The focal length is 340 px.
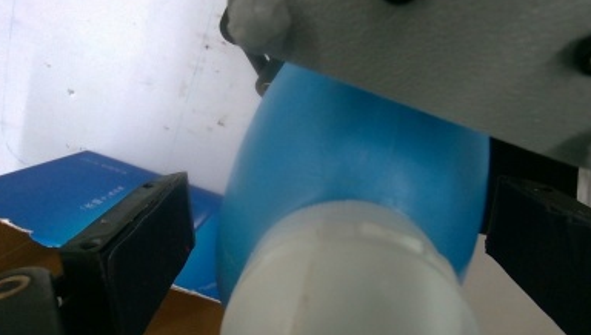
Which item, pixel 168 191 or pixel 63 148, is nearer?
pixel 168 191

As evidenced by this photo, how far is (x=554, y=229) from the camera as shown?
0.234 ft

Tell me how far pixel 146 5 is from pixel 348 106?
0.330m

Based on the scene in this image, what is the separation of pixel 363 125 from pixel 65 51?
0.379 metres

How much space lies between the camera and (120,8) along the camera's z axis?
326 mm

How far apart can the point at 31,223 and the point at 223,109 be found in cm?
18.7

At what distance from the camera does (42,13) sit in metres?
0.329

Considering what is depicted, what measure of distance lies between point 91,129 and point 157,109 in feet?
0.250

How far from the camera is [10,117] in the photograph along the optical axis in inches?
14.09

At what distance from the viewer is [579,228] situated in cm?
6.5

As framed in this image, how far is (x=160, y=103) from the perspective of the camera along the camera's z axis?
1.144ft

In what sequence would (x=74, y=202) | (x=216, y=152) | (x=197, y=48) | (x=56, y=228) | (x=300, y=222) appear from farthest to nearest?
(x=216, y=152) > (x=197, y=48) > (x=74, y=202) > (x=56, y=228) > (x=300, y=222)

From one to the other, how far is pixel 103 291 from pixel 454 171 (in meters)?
0.076

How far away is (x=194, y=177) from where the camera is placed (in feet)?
1.211

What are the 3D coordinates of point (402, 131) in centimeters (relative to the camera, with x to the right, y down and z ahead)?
(2.2, -0.8, 6.9)

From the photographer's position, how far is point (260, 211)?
77 mm

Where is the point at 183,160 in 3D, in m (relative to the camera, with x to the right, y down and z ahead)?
(-0.120, -0.008, 0.364)

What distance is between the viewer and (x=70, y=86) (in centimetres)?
34.7

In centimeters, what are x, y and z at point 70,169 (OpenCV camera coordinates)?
(-20.5, 0.2, 30.8)

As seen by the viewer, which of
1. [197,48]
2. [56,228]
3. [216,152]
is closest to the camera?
[56,228]

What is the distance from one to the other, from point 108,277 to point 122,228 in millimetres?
11

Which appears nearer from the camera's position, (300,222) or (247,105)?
(300,222)

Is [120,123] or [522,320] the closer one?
[120,123]
